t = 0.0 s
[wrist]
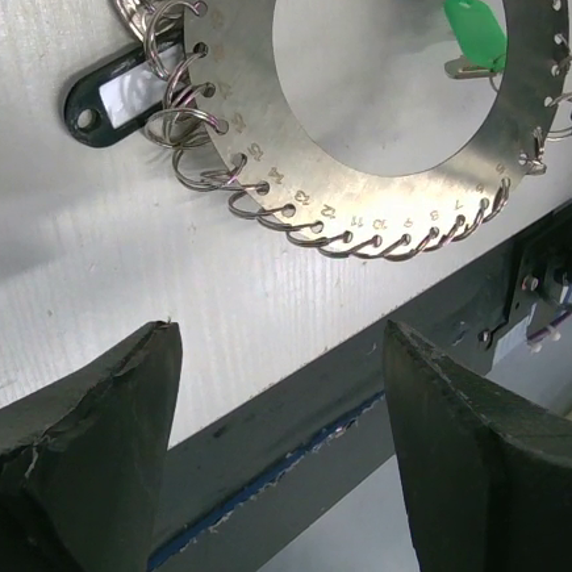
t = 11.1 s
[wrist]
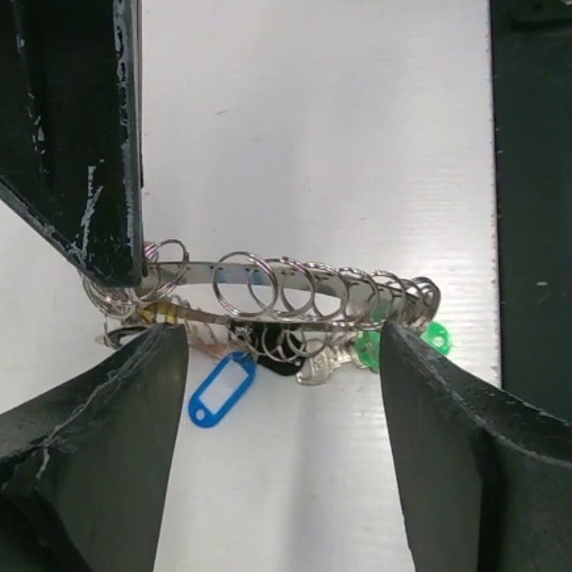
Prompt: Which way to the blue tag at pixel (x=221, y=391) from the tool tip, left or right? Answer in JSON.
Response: {"result": "left"}

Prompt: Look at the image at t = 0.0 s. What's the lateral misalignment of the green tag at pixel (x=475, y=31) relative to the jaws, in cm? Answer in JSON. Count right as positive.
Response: {"right_cm": 8.3}

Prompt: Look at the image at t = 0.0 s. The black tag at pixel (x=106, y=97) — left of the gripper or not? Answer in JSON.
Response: {"result": true}

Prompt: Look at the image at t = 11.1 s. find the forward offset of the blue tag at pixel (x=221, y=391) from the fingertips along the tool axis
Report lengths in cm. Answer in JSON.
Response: {"result_cm": 6.6}

